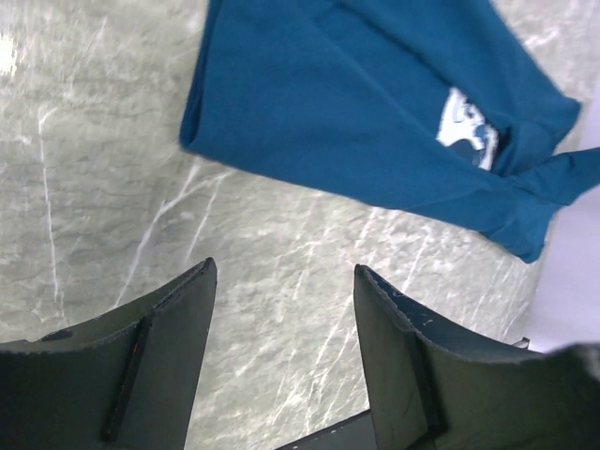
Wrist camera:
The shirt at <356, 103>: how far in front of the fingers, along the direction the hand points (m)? 0.181 m
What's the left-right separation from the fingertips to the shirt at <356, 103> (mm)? 50 mm right
